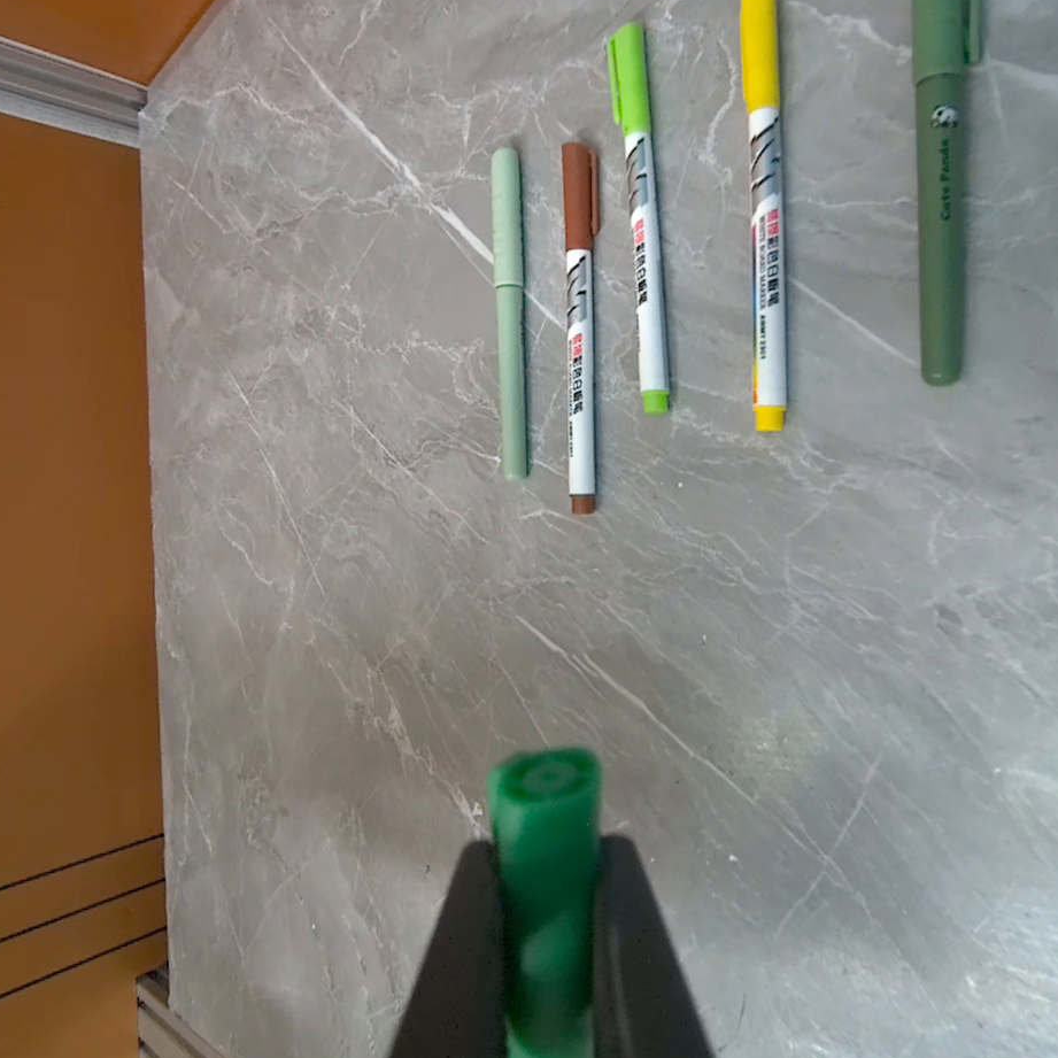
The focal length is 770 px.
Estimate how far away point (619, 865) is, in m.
0.087
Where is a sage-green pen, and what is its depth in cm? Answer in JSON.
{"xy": [504, 159], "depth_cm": 34.9}
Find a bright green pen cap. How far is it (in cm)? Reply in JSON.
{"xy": [627, 48], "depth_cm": 30.0}
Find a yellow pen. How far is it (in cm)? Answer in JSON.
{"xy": [757, 1], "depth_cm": 26.1}
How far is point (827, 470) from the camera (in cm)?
25.0
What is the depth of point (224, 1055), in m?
0.541
